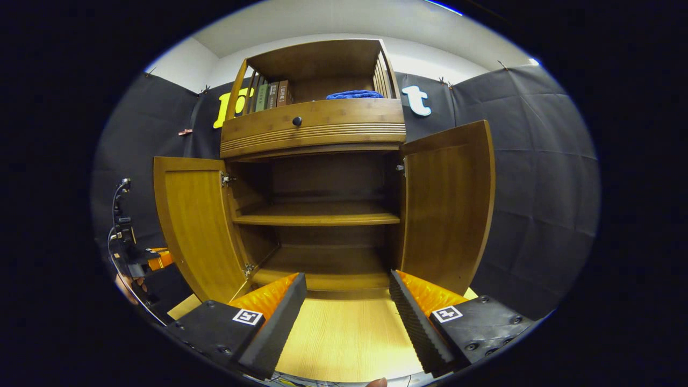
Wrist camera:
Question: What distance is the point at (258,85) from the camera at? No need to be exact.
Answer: Roughly 55 cm from the viewpoint.

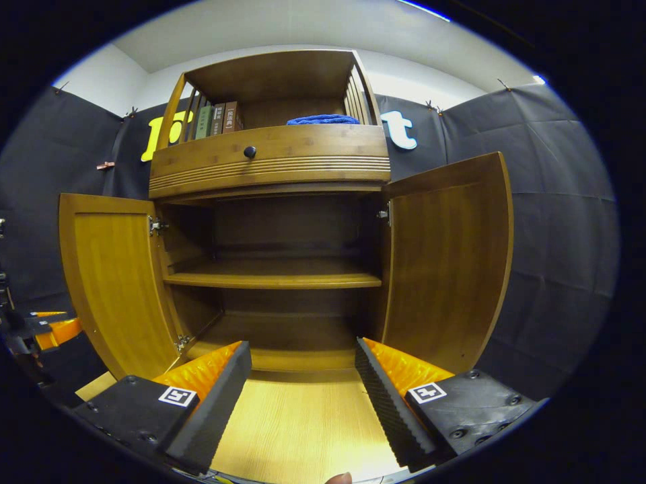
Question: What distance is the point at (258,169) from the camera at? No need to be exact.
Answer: Roughly 38 cm from the viewpoint.

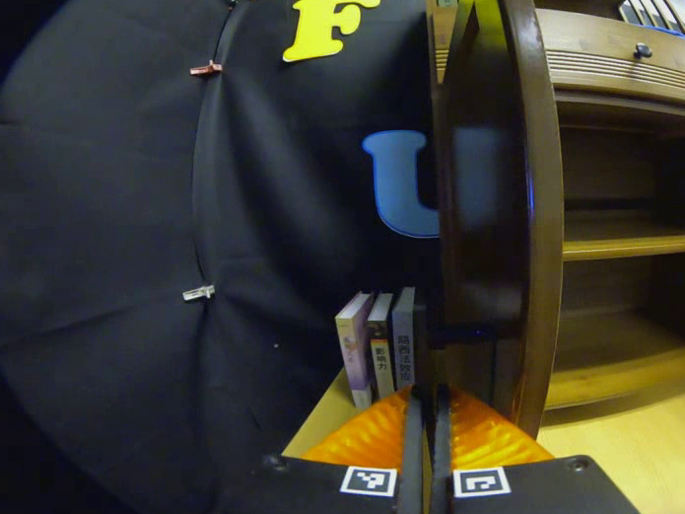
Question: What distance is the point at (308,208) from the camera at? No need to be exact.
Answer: Roughly 85 cm from the viewpoint.

